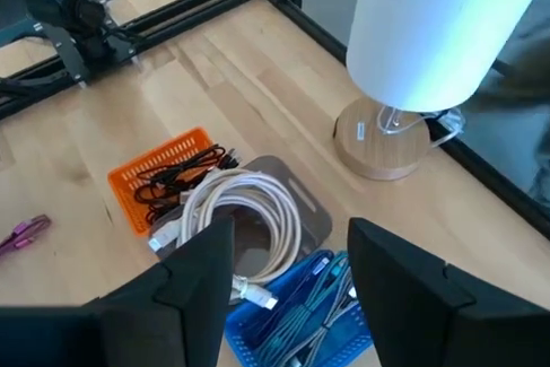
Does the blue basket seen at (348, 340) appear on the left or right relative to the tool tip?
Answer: Right
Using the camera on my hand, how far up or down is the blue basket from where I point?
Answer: Down 27 cm
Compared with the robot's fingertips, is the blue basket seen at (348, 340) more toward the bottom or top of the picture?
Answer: Bottom
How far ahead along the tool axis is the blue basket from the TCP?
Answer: 23 cm
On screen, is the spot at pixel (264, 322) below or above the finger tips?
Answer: Below
